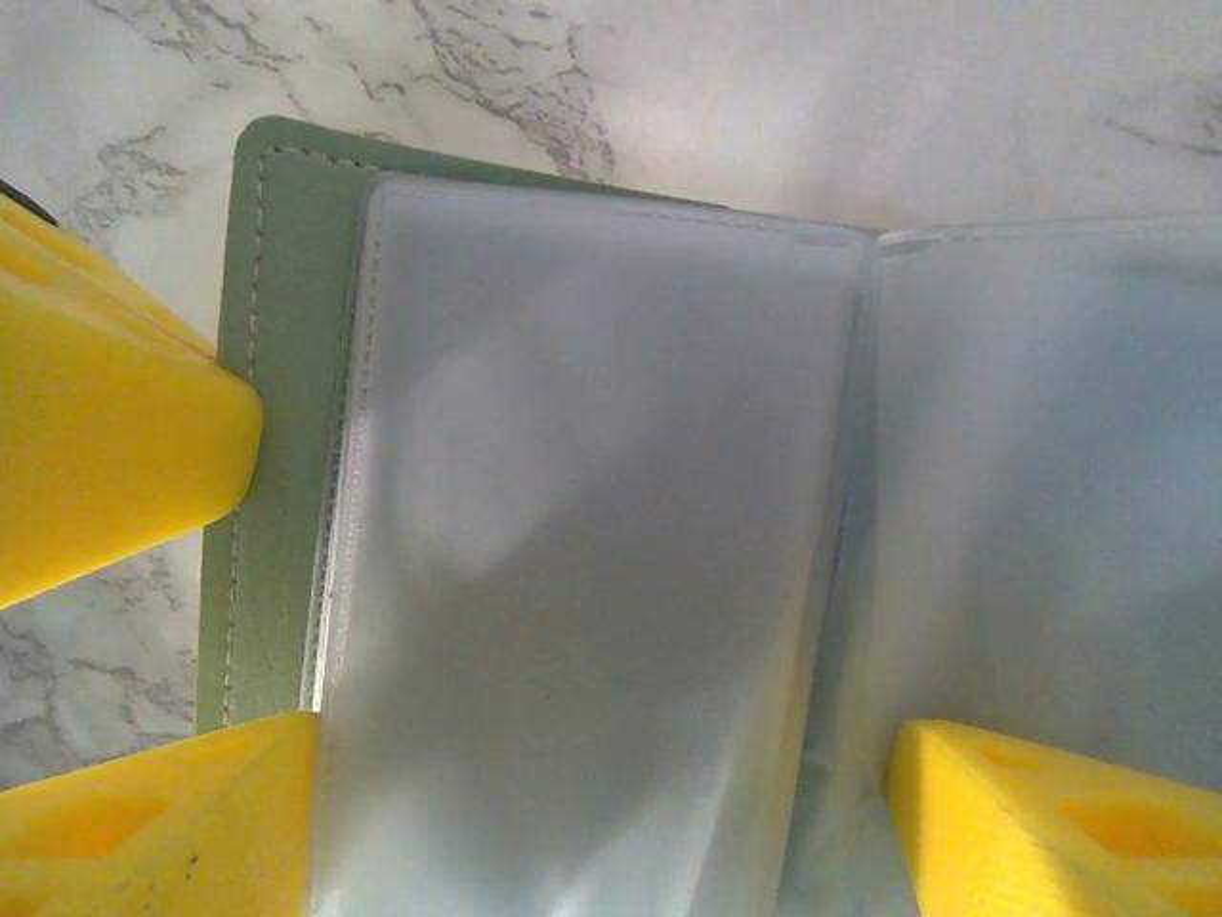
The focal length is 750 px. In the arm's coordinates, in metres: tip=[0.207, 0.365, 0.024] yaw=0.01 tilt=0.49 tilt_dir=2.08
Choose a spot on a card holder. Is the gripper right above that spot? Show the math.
Card holder: at (289, 383)
Going straight down, the gripper lands at: (615, 754)
Gap right in the image ~ -0.036 m
Gap up in the image ~ 0.046 m
Image right, in the arm's axes = (cos(yaw), sin(yaw)) = (cos(0.01), sin(0.01)) = (1.000, 0.010)
Image up, in the arm's axes = (-sin(yaw), cos(yaw)) = (-0.010, 1.000)
Move = gap right * image right + gap up * image up = -0.036 * (1.000, 0.010) + 0.046 * (-0.010, 1.000) = (-0.036, 0.046) m
New position = tip + move = (0.207, 0.365) + (-0.036, 0.046) = (0.171, 0.411) m
Distance to move = sqrt((-0.036)**2 + 0.046**2) = 0.058 m
Lined up (within 0.02 m)? 0.058 >= 0.02, so no
